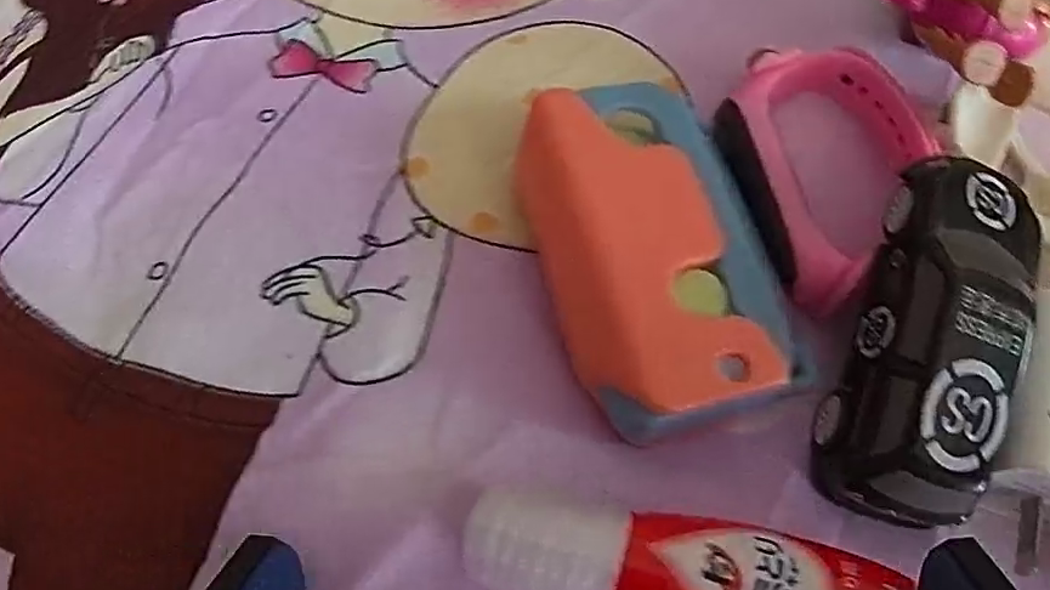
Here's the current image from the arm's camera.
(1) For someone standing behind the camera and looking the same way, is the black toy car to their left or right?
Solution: Right.
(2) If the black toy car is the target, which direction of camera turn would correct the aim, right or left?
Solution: Right.
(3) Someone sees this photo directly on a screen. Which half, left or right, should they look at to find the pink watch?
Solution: Right.
